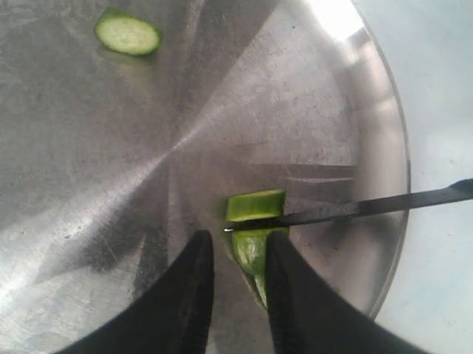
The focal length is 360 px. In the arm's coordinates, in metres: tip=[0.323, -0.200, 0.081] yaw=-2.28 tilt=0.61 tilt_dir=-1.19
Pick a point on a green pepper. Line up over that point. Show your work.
Green pepper: pixel (255, 235)
Going straight down, the gripper lands at: (205, 247)
Error right in the picture ~ 0.018 m
Error up in the picture ~ 0.006 m
Picture right, in the arm's axes = (cos(yaw), sin(yaw)) = (cos(-2.28), sin(-2.28)) = (-0.651, -0.759)
Picture up, in the arm's axes = (-sin(yaw), cos(yaw)) = (0.759, -0.651)
Move = error right * picture right + error up * picture up = 0.018 * (-0.651, -0.759) + 0.006 * (0.759, -0.651) = (-0.007, -0.018) m
Goal = tip + move = (0.323, -0.200) + (-0.007, -0.018) = (0.316, -0.218) m
Length of the move = sqrt((-0.007)**2 + (-0.018)**2) = 0.019 m
Lined up before the move (within 0.02 m)? 0.019 < 0.02, so yes
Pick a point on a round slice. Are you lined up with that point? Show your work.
Round slice: pixel (126, 33)
Going straight down, the gripper lands at: (205, 247)
Error right in the picture ~ -0.040 m
Error up in the picture ~ 0.092 m
Picture right, in the arm's axes = (cos(yaw), sin(yaw)) = (cos(-2.28), sin(-2.28)) = (-0.651, -0.759)
Picture up, in the arm's axes = (-sin(yaw), cos(yaw)) = (0.759, -0.651)
Move = error right * picture right + error up * picture up = -0.040 * (-0.651, -0.759) + 0.092 * (0.759, -0.651) = (0.096, -0.030) m
Goal = tip + move = (0.323, -0.200) + (0.096, -0.030) = (0.419, -0.230) m
Length of the move = sqrt(0.096**2 + (-0.030)**2) = 0.101 m
Lined up (within 0.02 m)? 0.101 >= 0.02, so no
